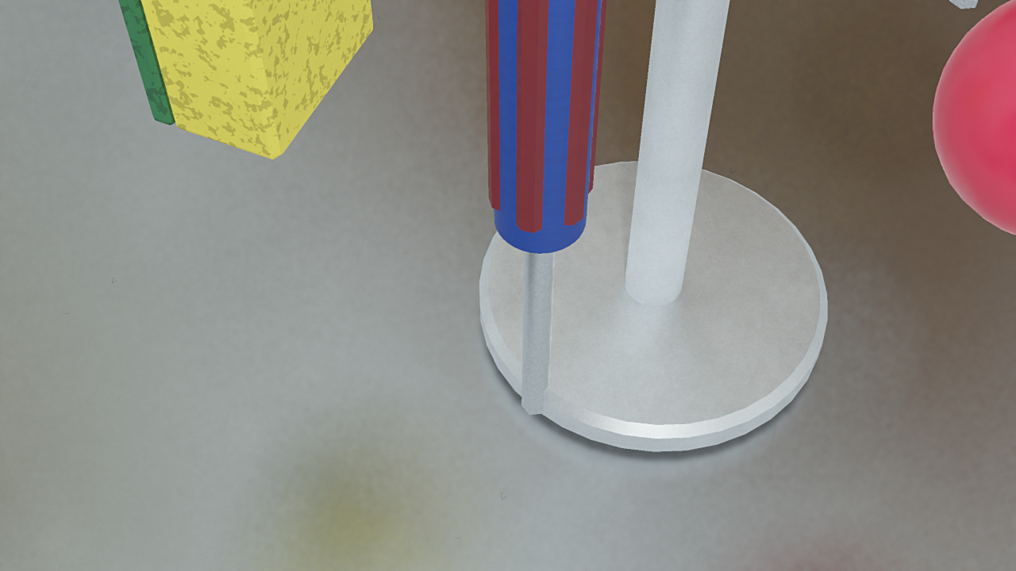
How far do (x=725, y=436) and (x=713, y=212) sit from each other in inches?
3.39

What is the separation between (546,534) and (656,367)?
6.4 cm

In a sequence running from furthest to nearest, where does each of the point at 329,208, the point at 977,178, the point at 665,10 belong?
1. the point at 329,208
2. the point at 665,10
3. the point at 977,178

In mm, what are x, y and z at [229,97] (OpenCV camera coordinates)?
(-68, -46, 328)

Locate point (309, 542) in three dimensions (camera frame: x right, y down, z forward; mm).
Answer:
(-60, 78, 407)

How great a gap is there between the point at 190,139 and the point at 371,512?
0.176 metres

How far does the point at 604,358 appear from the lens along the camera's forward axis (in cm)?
43.1

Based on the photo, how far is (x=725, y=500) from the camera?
0.416 m

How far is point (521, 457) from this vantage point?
1.395 feet

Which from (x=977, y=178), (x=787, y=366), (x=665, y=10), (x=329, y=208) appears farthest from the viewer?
(x=329, y=208)

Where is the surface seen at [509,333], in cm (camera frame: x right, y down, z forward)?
(0.1, 1.6, 43.7)

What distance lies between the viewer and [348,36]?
14.02 inches

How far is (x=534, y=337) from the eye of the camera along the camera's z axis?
0.918 ft

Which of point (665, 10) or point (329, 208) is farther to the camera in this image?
point (329, 208)

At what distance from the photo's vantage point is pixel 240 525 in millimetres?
411

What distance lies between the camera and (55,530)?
16.14 inches

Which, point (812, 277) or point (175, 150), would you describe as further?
point (175, 150)

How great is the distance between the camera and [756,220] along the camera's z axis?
466 millimetres

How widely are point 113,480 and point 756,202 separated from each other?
9.22 inches

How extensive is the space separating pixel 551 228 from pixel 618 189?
0.235 m

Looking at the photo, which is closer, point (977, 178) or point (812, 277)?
point (977, 178)

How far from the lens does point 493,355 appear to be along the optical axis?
44.3 cm

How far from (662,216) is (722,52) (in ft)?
0.504
